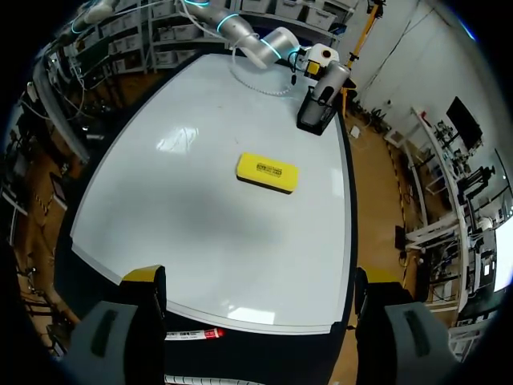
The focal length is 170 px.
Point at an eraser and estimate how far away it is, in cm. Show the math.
Location: (266, 174)
Endpoints: (237, 164), (297, 181)
Span in pixels = sqrt((297 - 237)^2 + (181 - 164)^2) = 62 px
Physical span ≈ 11.2 cm
Distance from the camera = focal length * physical span / span in pixels = 170 * 11.2 / 62 = 30.7 cm
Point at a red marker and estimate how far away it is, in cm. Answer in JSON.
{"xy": [192, 334], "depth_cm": 18.0}
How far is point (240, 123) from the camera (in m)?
0.371
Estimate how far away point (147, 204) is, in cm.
25.5
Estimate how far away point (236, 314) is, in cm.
21.2
